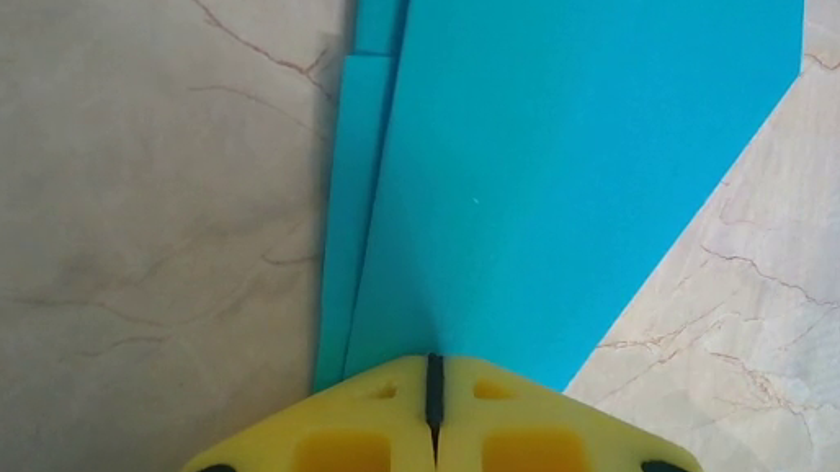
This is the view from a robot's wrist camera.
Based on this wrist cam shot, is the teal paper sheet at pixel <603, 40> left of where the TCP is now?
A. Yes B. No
B. No
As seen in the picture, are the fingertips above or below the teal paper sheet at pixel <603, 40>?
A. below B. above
A. below
